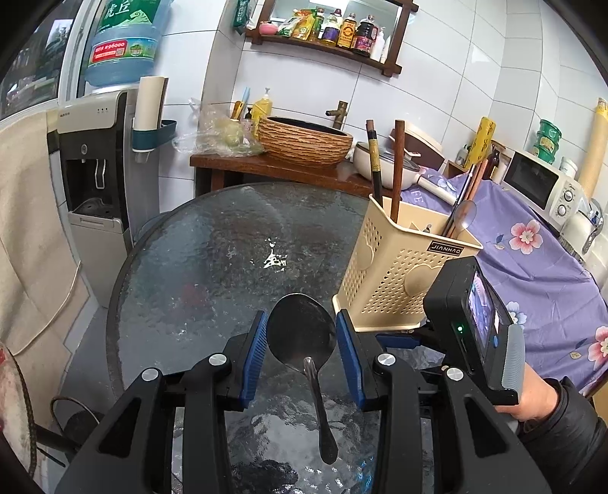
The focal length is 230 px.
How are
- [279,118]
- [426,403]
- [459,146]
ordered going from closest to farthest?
[426,403] < [279,118] < [459,146]

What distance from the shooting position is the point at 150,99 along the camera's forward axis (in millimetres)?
434

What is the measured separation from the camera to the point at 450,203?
29.94 inches

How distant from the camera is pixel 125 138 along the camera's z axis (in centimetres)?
47.2

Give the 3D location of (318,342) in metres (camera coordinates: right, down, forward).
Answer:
(0.008, 0.046, 0.118)

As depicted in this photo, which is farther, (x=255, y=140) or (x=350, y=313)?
(x=255, y=140)

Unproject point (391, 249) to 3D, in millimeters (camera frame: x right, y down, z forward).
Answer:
(80, -6, 201)

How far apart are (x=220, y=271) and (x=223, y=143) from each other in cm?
62.5

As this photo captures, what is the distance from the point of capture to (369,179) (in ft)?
2.814

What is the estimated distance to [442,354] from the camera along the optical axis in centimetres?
27.5

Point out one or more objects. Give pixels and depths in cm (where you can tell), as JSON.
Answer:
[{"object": "steel spoon", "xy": [301, 330], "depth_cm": 11.9}, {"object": "glass desk", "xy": [198, 247]}]

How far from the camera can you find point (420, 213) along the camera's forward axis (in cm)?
25.9

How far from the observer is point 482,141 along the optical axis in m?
0.898

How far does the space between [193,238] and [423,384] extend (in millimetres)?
379

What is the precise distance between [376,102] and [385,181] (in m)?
0.547

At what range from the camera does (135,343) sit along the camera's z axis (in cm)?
19.4

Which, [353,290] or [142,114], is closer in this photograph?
[353,290]

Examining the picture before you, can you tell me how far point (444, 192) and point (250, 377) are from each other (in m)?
0.937
